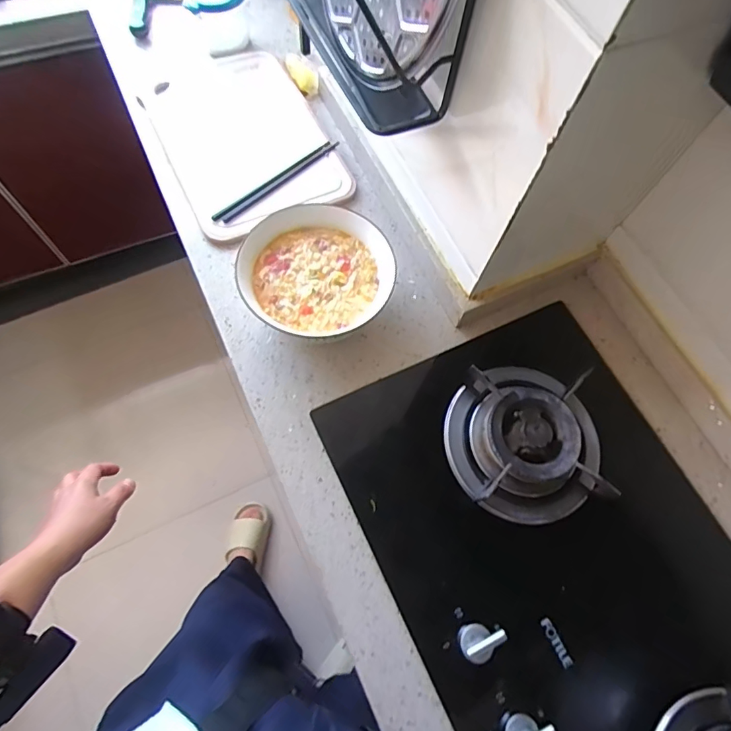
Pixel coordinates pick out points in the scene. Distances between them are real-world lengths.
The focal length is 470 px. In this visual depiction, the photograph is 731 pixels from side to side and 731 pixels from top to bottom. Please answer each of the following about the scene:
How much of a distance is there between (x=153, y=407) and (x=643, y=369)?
144.4 centimetres

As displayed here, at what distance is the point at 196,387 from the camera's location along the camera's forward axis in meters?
1.685

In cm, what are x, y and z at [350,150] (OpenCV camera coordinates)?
(-2.5, -35.8, 78.2)

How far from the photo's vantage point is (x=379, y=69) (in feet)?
1.672

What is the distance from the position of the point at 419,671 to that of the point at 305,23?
0.774 metres

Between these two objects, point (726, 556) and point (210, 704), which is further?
point (726, 556)

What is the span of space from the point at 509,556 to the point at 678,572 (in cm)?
26.8

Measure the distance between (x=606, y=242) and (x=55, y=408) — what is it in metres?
1.500

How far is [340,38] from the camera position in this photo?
0.552 metres

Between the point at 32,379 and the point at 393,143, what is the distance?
1211 millimetres

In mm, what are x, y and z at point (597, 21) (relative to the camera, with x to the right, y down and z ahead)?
(168, -249, 337)

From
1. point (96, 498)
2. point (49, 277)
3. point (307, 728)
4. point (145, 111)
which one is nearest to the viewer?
point (307, 728)

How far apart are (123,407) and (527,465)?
1385 millimetres

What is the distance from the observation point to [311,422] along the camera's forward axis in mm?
610

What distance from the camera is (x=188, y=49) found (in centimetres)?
87.0

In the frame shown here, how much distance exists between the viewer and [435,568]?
1.796ft

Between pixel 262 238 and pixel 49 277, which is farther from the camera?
pixel 49 277

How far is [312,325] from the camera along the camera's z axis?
597 millimetres

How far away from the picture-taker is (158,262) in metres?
1.563

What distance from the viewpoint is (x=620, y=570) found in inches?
25.88

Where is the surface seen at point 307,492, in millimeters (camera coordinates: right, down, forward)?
(-71, 154, 578)

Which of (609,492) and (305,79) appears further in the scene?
(305,79)

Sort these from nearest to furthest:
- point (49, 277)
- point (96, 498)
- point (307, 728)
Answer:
point (307, 728), point (96, 498), point (49, 277)
